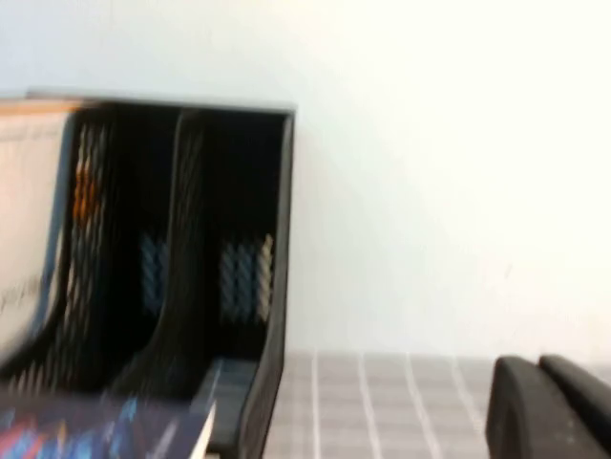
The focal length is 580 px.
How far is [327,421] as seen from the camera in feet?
1.669

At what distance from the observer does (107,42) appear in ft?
1.794

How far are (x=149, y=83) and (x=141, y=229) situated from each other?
0.464 feet

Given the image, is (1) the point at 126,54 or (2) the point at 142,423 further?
(1) the point at 126,54

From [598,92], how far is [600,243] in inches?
6.08

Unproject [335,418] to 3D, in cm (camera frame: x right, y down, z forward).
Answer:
(2.8, 15.6, 51.3)

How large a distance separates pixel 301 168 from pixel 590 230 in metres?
0.306

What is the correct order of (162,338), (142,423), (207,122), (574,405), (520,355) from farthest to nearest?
(520,355), (207,122), (162,338), (142,423), (574,405)

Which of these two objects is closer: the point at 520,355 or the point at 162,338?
the point at 162,338

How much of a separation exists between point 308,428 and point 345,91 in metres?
0.313

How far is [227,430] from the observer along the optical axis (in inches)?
13.49

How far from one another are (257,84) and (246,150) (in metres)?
0.066

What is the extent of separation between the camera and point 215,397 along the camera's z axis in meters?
0.532

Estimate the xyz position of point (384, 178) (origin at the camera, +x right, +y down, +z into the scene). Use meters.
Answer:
(0.081, -0.064, 0.583)

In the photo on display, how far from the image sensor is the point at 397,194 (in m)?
0.588

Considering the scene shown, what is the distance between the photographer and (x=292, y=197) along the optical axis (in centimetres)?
58.6

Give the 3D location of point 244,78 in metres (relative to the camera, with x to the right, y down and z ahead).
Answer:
(-0.056, -0.156, 0.555)

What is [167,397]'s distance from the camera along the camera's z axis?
459 millimetres

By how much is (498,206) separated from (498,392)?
20.12 inches

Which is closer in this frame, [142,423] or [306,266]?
[142,423]

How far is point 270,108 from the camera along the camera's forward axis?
0.553 meters

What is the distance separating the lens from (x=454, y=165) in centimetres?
58.1

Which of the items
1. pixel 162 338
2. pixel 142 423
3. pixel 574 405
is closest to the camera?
pixel 574 405
